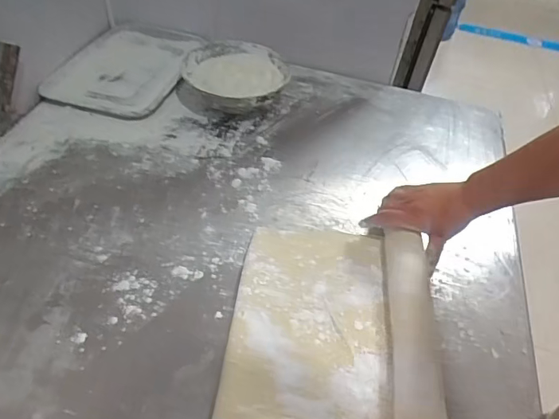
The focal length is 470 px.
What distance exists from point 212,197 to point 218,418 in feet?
1.060

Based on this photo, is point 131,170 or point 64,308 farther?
point 131,170

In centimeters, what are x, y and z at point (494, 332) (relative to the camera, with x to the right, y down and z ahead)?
(26.3, 15.1, 57.0)

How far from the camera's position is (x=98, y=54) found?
0.996 meters

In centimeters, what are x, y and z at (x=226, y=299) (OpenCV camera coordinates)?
(-6.4, 10.9, 56.6)

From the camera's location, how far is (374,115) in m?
0.891

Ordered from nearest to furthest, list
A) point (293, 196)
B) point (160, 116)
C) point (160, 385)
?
point (160, 385) < point (293, 196) < point (160, 116)

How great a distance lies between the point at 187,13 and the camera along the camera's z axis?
1.108 m

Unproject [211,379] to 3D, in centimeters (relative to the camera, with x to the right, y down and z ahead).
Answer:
(-7.3, 18.2, 49.7)

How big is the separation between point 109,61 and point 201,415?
77.7 cm

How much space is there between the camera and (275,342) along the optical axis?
0.525 metres

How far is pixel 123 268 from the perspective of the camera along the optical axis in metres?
0.587

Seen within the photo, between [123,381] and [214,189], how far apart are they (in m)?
0.310

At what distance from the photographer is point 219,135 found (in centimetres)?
80.9

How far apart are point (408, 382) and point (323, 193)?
12.73 inches

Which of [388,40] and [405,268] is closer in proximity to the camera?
[405,268]

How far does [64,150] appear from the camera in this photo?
75.4cm

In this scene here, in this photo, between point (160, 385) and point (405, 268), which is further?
point (405, 268)

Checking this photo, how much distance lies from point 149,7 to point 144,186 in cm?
59.6

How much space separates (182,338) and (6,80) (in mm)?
541

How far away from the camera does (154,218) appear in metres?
0.656

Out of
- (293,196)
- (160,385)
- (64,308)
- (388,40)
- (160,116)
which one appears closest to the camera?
(160,385)

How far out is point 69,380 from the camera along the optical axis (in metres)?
0.486
